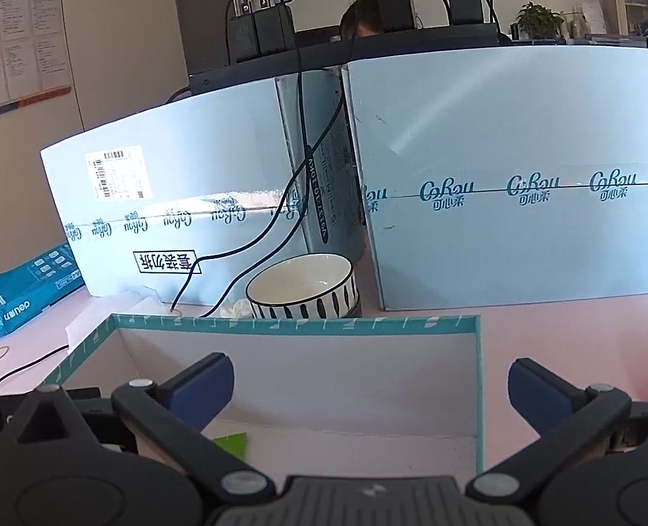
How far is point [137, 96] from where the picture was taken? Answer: 250.7 cm
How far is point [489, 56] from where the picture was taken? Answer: 33.6 cm
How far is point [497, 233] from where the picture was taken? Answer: 41.0 cm
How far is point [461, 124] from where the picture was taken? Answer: 37.1 cm
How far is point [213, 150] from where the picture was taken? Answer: 46.4 cm
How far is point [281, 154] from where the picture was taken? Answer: 43.4 cm
